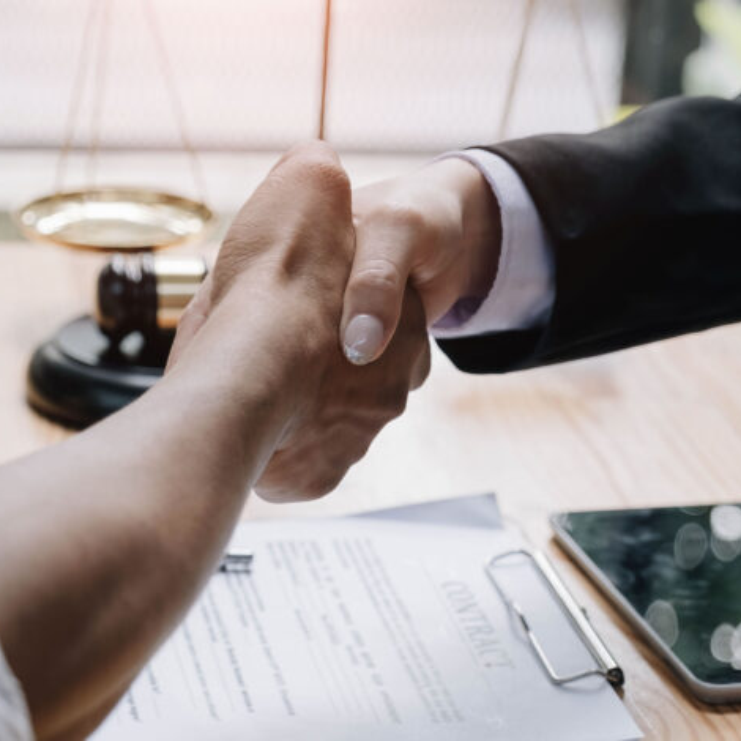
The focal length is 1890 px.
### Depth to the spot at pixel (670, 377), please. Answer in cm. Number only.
100

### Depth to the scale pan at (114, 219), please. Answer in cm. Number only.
107

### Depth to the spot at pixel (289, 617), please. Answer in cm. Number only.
76

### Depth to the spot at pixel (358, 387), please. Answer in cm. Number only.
80

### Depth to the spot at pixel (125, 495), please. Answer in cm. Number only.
61

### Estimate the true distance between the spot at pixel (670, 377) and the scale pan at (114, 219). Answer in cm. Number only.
32

